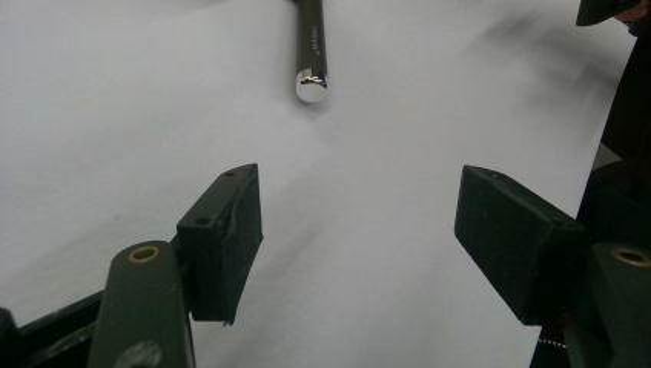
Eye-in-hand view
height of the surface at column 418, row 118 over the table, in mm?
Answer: 0
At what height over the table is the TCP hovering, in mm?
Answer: 60
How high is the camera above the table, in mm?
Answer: 150
